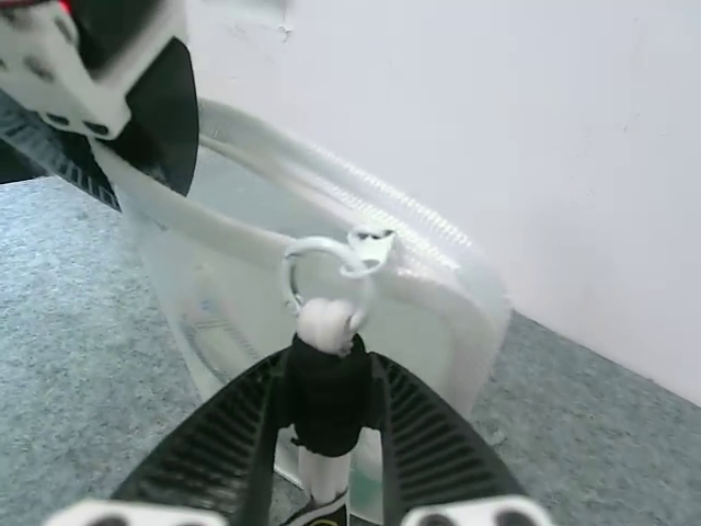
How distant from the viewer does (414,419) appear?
0.103 m

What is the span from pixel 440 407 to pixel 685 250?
0.346 m

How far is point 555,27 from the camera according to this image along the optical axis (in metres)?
0.387

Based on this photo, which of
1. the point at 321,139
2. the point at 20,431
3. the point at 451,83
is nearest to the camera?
the point at 20,431

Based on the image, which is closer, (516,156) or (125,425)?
(125,425)

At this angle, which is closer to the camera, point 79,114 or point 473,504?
point 473,504

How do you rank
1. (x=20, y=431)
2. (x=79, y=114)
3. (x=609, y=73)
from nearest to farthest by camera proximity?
(x=79, y=114), (x=20, y=431), (x=609, y=73)

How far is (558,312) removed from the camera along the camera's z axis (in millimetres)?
446

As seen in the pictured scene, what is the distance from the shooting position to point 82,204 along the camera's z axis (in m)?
0.490

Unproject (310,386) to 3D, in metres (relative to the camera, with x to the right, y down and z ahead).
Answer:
(-0.012, 0.030, 0.120)

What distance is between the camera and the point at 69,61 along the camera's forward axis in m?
0.100

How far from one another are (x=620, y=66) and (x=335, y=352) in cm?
35.6

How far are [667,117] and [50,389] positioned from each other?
17.61 inches

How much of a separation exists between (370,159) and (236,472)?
482 mm

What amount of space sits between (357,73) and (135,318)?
33.1 centimetres

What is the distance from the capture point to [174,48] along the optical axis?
0.123 metres

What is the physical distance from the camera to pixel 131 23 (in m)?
0.109

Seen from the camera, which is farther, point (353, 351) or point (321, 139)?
point (321, 139)

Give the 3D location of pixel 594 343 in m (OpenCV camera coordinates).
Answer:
(0.202, 0.069, 0.430)

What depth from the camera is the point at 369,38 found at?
0.500 m

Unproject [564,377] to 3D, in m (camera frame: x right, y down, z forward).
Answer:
(0.160, 0.089, 0.388)

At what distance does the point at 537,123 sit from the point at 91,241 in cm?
39.7

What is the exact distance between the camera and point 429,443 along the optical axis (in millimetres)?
96
